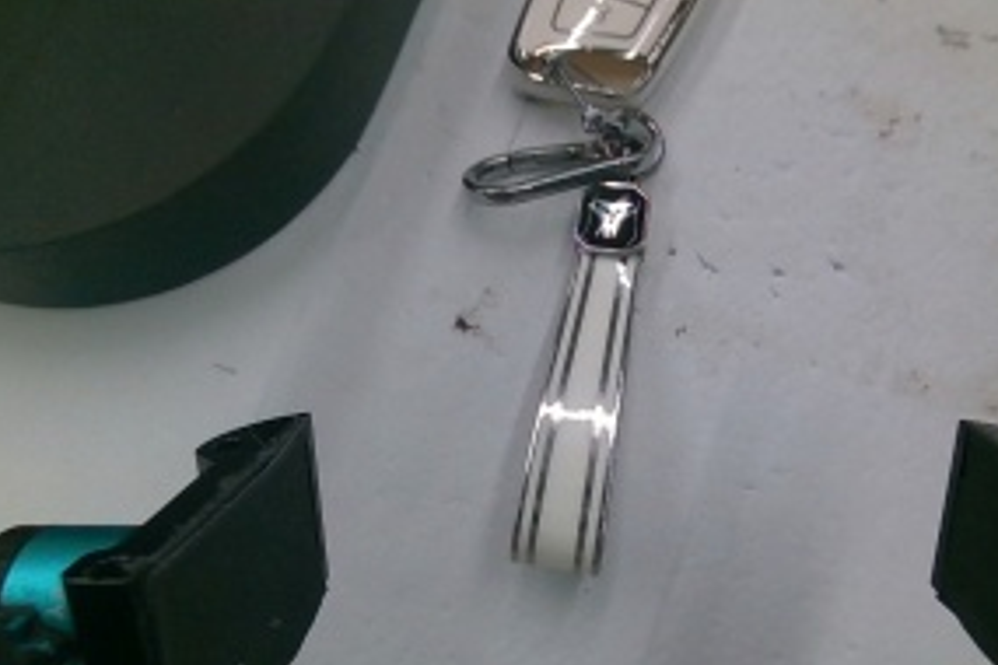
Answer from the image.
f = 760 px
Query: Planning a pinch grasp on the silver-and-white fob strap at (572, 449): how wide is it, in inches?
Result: 0.6 inches
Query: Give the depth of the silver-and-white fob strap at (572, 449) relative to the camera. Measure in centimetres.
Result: 15.0 centimetres
